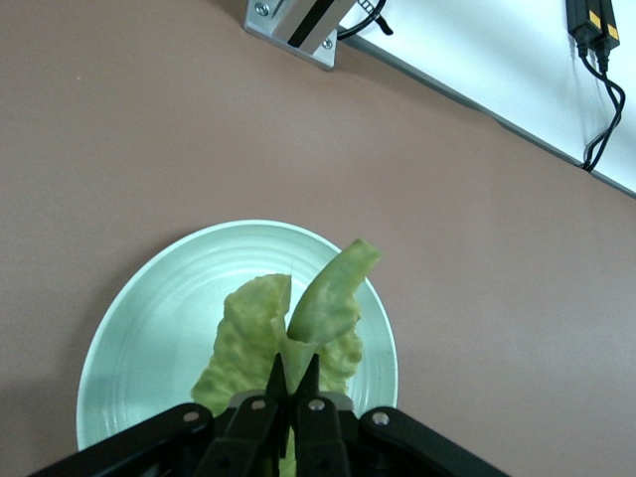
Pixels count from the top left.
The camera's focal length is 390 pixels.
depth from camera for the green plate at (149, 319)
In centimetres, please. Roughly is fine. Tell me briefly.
21 centimeters or so.
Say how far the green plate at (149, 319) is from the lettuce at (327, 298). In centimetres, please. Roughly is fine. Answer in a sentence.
I get 11 centimeters.
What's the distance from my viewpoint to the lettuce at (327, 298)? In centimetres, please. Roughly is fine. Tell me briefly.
About 16 centimeters from the camera.
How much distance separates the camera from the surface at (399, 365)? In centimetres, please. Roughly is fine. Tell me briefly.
31 centimeters, roughly.
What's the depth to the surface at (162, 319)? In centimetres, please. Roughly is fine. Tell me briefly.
22 centimeters from the camera.
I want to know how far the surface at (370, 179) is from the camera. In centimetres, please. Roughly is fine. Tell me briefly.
Depth: 33 centimeters.
